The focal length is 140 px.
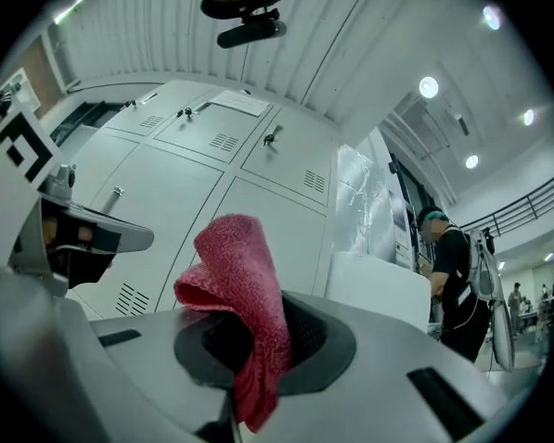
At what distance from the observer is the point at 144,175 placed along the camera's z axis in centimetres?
24.7

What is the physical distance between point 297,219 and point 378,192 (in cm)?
59.1

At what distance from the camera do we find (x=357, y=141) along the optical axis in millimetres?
1232

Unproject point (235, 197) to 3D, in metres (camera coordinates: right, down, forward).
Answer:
(-0.093, -0.053, 0.304)

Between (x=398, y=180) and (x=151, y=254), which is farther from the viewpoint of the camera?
(x=398, y=180)

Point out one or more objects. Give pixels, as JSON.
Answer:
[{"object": "red cloth", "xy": [237, 266]}]

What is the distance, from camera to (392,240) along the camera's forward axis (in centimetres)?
55.3

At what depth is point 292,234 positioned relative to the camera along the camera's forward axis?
12.50 inches

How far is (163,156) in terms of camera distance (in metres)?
0.280

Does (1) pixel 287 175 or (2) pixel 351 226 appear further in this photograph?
(2) pixel 351 226

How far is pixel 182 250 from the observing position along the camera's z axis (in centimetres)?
23.0

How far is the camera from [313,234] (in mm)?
335

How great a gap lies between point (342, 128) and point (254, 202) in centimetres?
154.5

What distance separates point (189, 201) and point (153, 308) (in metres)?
0.222

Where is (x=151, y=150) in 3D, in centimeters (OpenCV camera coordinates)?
(-33.5, -19.4, 27.3)

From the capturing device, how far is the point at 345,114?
3.956 ft

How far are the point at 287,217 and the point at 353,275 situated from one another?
0.662 feet

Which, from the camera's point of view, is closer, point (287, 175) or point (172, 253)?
point (172, 253)
